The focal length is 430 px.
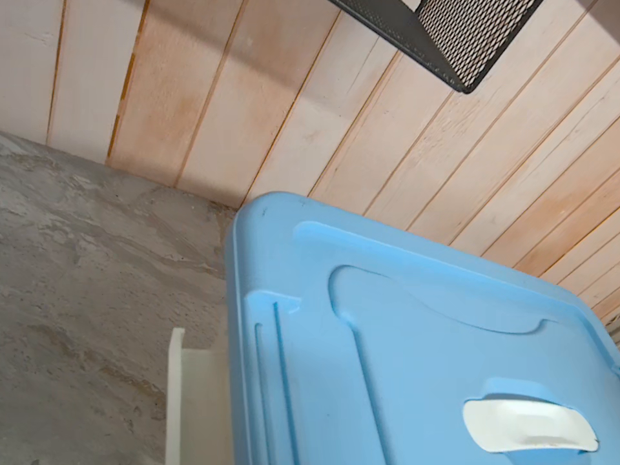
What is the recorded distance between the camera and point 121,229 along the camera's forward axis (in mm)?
398

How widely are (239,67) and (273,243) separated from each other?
0.248 metres

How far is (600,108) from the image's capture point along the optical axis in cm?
49.3

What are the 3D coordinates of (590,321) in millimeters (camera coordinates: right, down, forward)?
(230, 69, 339)

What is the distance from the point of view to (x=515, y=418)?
212mm

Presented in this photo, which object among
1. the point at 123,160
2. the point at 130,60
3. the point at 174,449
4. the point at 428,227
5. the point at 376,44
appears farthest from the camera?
the point at 428,227

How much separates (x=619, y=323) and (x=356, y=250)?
0.820 meters

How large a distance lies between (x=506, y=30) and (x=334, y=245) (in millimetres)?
151

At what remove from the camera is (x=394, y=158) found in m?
0.492

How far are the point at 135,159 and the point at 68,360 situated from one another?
0.204m

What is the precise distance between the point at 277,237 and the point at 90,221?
9.97 inches

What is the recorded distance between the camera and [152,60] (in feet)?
1.274

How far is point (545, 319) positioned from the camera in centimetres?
31.0

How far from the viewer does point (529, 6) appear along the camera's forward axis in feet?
0.794

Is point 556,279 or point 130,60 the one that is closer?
point 130,60

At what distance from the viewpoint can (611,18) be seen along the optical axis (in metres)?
0.427

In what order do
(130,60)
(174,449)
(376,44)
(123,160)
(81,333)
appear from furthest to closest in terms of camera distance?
(123,160)
(376,44)
(130,60)
(81,333)
(174,449)

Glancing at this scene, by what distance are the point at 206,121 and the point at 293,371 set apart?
0.316 meters

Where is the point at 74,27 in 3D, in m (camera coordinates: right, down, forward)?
(-0.182, -0.146, 0.364)

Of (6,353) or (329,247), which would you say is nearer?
(329,247)

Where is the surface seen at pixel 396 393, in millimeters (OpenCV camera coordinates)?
(39, 68, 185)

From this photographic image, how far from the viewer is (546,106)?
1.577 feet

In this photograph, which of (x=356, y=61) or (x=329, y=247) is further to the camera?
(x=356, y=61)
